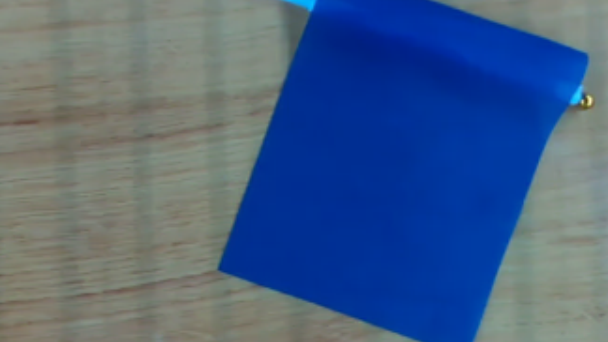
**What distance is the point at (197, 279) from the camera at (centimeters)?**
Looks like 44.2 cm.

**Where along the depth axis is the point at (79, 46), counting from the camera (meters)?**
Approximately 0.440 m.

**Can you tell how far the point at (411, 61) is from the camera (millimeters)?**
455 mm, roughly.

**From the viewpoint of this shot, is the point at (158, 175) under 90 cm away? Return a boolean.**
true

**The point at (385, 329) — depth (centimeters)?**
It's 45.1 cm away.

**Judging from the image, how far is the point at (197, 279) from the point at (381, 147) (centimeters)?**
That's roughly 11.9 cm.

